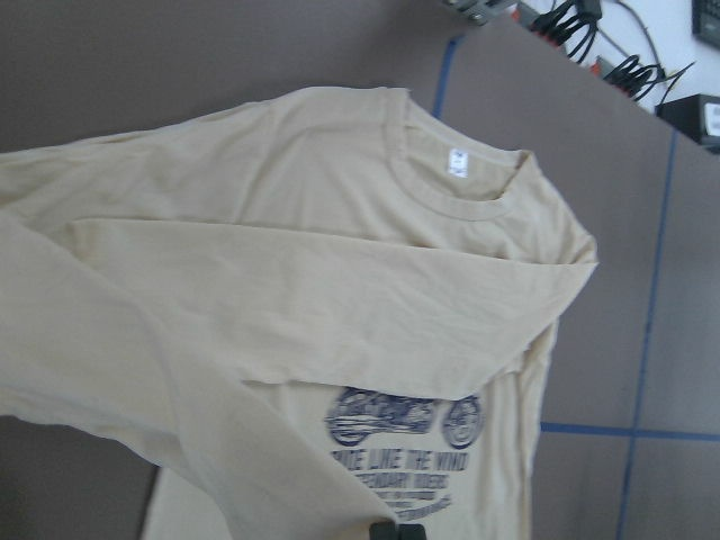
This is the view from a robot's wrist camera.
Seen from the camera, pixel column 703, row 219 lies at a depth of 0.749 m.
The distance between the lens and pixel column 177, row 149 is 0.355 m.
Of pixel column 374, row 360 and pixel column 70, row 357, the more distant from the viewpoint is pixel column 374, row 360.
